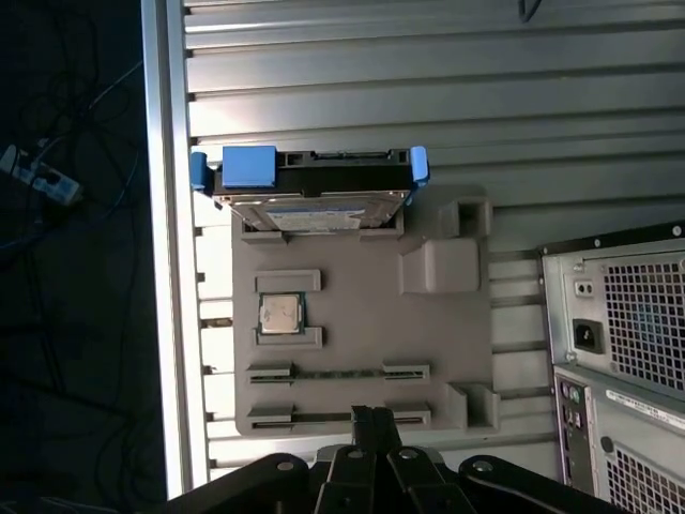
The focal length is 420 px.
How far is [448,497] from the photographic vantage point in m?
0.086

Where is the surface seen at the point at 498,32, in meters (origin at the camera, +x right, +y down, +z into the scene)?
(0.141, -0.208, 0.378)

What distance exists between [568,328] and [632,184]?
0.472ft

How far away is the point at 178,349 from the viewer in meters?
0.363

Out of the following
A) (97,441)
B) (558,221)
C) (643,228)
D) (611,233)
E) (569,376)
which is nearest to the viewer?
(643,228)

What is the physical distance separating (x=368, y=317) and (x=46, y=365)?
1183mm

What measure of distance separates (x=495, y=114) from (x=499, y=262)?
133 millimetres

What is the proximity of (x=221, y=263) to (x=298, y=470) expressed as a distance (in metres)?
0.285

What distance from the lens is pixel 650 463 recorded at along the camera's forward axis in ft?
0.823

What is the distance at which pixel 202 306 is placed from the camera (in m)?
0.365

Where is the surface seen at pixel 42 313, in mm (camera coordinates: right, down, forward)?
(-834, 140, 1162)

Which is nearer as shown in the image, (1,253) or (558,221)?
(558,221)

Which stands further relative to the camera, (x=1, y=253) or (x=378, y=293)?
(x=1, y=253)

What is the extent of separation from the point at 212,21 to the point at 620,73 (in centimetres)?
37.1

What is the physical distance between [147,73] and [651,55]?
1.487 feet

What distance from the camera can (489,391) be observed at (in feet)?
1.078

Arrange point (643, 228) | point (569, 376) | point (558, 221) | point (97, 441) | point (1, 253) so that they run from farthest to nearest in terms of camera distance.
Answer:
point (97, 441)
point (1, 253)
point (558, 221)
point (569, 376)
point (643, 228)

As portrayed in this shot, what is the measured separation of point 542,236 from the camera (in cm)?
37.1

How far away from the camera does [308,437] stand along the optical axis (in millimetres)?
363

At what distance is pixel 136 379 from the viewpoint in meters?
1.164

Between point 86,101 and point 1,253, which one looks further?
point 86,101

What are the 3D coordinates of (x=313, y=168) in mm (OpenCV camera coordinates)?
(-15, -47, 213)

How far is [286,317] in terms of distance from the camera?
0.347 m
